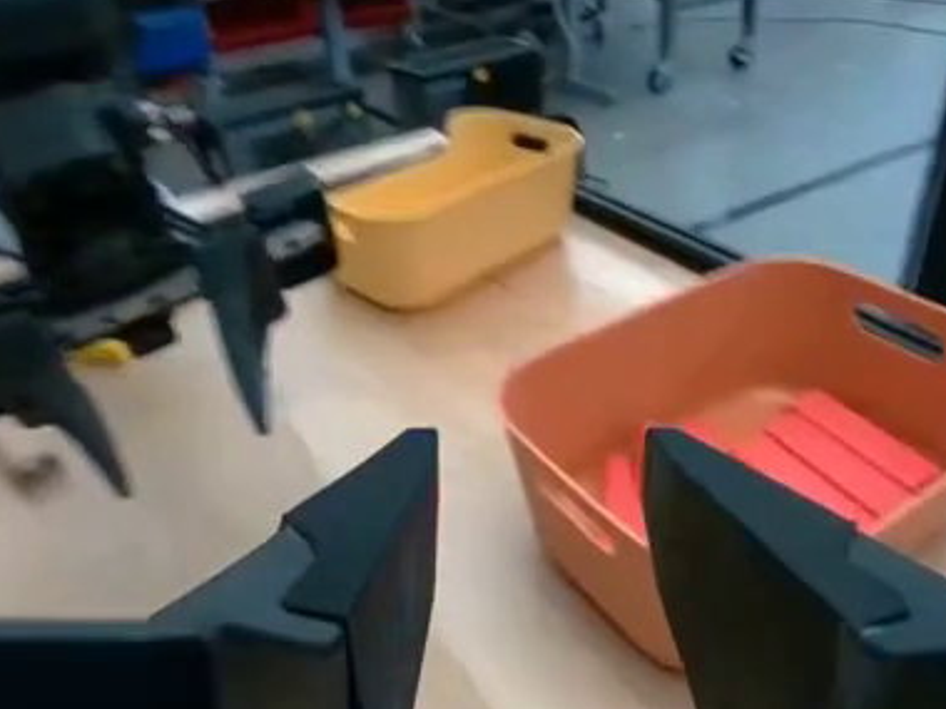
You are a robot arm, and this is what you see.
With the gripper as reference, the orange bin at x=790, y=329 sits to the right.
The scene depth at the orange bin at x=790, y=329 is 42.5 centimeters.
